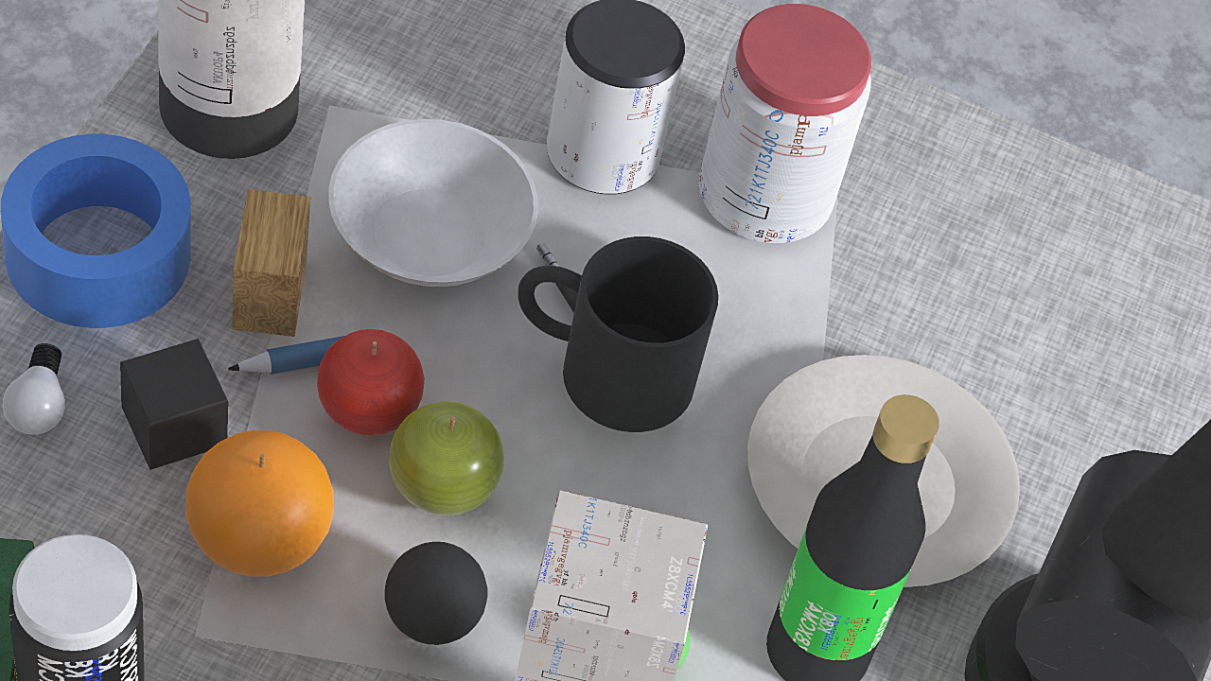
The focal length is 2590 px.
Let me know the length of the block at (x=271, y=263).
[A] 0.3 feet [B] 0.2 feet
A
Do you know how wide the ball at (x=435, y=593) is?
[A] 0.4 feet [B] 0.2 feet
B
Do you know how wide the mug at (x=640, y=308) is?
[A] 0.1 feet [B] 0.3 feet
B
